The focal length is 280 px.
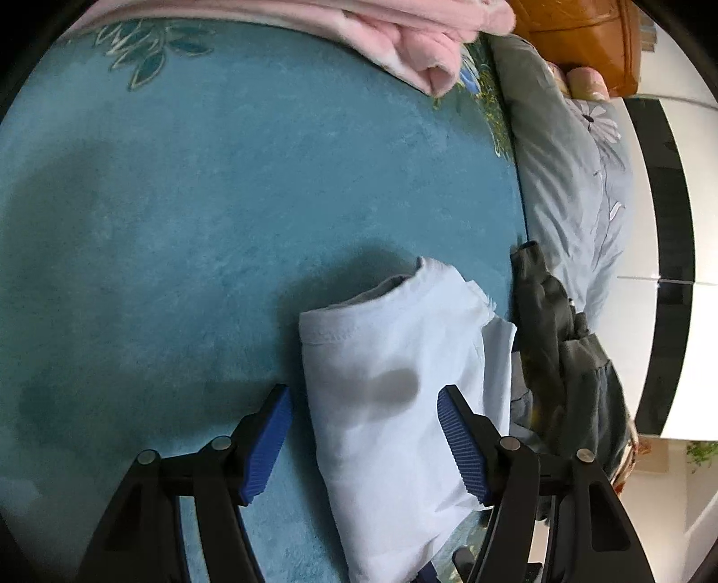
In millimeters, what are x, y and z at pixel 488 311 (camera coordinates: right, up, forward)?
(97, -2, 199)

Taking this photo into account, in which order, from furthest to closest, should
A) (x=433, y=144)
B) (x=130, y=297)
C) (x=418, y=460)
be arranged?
(x=433, y=144) > (x=418, y=460) > (x=130, y=297)

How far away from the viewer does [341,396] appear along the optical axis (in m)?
0.107

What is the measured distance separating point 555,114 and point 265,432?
1.863 feet

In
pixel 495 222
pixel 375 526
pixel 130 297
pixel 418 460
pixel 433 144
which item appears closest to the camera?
pixel 130 297

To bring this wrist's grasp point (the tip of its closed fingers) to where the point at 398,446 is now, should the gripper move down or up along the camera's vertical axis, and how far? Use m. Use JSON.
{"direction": "down", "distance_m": 0.035}

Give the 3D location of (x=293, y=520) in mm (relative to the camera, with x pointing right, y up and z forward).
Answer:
(-41, -122, 120)

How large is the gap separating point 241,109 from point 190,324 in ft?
0.326

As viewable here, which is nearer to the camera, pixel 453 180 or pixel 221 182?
pixel 221 182

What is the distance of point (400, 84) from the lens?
0.167m

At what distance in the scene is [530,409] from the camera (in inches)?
10.60

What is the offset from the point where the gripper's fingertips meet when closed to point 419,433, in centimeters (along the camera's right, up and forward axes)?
(3.1, -3.5, 1.0)

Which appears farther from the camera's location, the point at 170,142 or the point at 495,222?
the point at 495,222

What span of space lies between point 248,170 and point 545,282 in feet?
1.251

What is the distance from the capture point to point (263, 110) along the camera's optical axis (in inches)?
3.97

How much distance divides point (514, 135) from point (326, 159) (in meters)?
0.447

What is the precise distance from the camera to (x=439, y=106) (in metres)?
0.207

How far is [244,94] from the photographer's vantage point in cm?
9.2

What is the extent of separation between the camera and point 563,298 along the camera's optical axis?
31.8 centimetres

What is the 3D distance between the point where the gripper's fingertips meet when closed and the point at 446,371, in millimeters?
55

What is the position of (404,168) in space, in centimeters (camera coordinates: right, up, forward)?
(2.7, 9.8, 17.2)

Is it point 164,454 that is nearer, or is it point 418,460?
point 164,454

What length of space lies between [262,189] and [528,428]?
0.366 meters

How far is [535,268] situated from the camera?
13.06 inches

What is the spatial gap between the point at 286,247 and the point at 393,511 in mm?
155

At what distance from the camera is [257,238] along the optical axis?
109mm

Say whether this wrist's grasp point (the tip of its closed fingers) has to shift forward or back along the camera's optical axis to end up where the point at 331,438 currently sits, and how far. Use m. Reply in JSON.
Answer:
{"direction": "back", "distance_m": 0.025}
